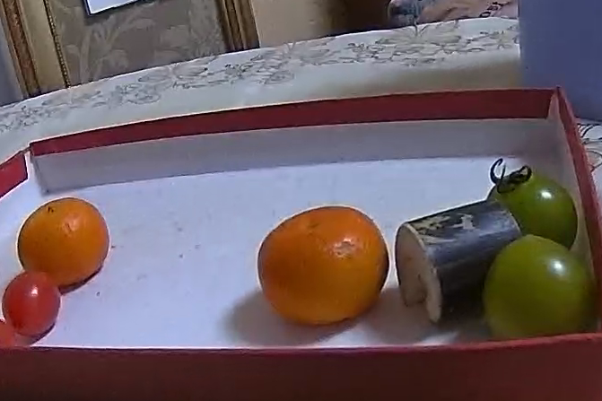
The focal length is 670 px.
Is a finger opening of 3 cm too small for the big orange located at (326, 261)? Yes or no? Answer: Yes.
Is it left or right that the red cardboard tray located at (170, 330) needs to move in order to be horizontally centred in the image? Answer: Right.
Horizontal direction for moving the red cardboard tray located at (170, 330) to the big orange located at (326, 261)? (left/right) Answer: Right.
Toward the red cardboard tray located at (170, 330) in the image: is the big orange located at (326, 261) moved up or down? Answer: Down.
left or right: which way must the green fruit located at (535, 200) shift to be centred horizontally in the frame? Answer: Left.
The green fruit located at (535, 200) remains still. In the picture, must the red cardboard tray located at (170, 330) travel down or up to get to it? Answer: Up.
